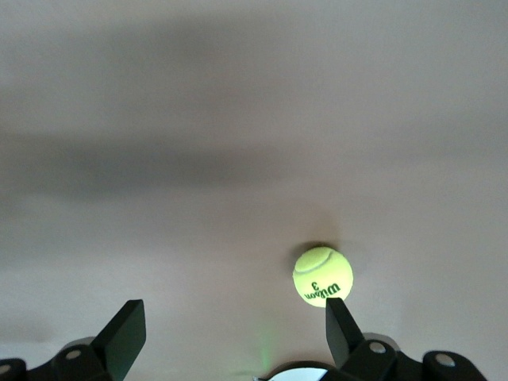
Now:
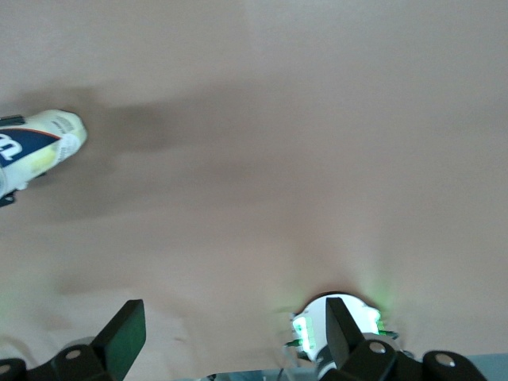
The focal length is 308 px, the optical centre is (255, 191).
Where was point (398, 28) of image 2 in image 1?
[454, 32]
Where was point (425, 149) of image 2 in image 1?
[458, 218]
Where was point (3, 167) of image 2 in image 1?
out of view
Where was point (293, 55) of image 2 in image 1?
[265, 64]
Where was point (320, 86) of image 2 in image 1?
[308, 117]
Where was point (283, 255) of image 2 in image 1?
[244, 324]
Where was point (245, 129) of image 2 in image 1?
[186, 172]
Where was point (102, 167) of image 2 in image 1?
out of view
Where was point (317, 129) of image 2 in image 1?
[300, 180]
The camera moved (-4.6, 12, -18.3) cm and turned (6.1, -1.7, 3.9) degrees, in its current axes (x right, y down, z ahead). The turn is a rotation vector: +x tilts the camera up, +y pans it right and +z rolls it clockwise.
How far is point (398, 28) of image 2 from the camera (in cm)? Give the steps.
In image 1: (454, 32)
Lens distortion: small
Without the rotation = (454, 32) rotated by (-6.1, 1.7, -3.9) degrees = (447, 56)
Disparity in x = 447 - 398 = 49 px
Pixels from centre = 447 - 255 = 192 px
Depth = (focal length * move right - pixels from centre * move ahead) / disparity = (308 * (-4.6) - 192 * (-18.3)) / 49 = (-1416.8 - (-3513.6)) / 49 = 2096.8 / 49 = 42.8 cm
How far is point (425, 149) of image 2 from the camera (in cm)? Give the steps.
In image 1: (458, 218)
Lens distortion: small
Without the rotation = (458, 218) rotated by (-6.1, 1.7, -3.9) degrees = (477, 238)
Disparity in y = 238 - 149 = 89 px
Pixels from centre = 238 - 191 = 47 px
Depth = (focal length * move down - pixels from centre * move ahead) / disparity = (308 * 12 - 47 * (-18.3)) / 89 = (3696 - (-860.1)) / 89 = 4556.1 / 89 = 51.2 cm
